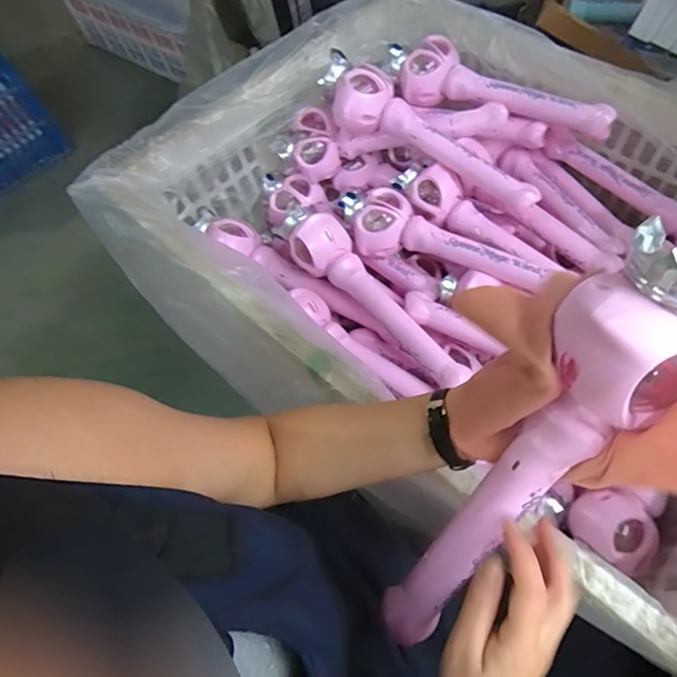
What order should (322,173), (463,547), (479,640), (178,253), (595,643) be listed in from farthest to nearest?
(322,173)
(178,253)
(595,643)
(463,547)
(479,640)

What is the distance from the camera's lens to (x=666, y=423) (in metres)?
0.213

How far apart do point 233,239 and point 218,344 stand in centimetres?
18.4

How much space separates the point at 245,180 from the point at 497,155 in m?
0.421

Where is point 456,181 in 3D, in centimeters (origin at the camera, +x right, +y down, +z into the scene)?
(18.5, -24.2, 68.8)

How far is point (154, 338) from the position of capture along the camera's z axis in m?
1.454

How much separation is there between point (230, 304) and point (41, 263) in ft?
3.860

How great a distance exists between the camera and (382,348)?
67.6 centimetres

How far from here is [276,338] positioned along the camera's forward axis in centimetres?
50.9

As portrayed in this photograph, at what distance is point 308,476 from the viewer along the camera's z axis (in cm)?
38.8

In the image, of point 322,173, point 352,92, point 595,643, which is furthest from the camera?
point 322,173

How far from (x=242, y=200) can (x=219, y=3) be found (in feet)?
2.213

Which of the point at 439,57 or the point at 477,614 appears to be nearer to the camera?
the point at 477,614

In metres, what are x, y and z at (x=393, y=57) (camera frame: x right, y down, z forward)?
(0.092, -0.454, 0.736)

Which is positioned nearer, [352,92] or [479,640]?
[479,640]

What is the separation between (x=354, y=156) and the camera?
75.4 cm

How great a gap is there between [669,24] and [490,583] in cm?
79.8

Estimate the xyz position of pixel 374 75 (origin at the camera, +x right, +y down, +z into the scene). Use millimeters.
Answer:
(55, -375, 655)

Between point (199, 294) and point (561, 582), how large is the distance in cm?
45.6

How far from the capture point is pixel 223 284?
537mm

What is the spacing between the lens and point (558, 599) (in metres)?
0.284

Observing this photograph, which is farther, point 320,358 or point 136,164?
point 136,164

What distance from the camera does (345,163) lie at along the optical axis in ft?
2.527
